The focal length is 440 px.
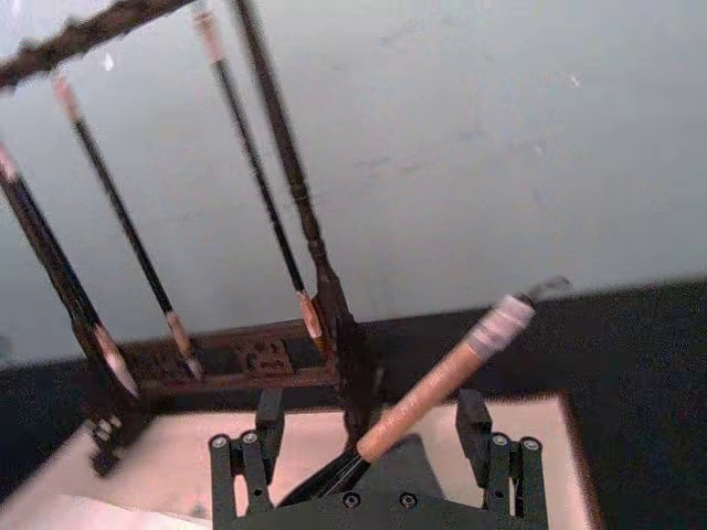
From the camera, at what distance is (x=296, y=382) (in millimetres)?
352

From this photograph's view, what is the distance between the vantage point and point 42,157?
1.798ft

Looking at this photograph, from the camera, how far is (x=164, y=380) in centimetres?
40.2

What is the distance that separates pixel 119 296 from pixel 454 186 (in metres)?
0.489

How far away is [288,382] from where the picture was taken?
1.165 feet

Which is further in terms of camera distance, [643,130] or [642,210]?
[642,210]

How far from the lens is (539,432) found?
302 mm

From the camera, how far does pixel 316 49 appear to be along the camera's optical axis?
1.351 feet

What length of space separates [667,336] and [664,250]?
101mm

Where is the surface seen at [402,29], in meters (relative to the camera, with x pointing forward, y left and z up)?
(0.387, -0.046, 0.211)

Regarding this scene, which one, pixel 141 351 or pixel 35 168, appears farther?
pixel 35 168

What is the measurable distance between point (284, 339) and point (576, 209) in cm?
29.9

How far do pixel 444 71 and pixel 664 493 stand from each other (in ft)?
1.154

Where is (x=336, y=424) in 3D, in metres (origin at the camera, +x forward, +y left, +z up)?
(0.372, 0.012, -0.137)

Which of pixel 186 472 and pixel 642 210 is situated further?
pixel 642 210

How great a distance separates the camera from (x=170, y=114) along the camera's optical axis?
479 millimetres

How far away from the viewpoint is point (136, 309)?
623 millimetres
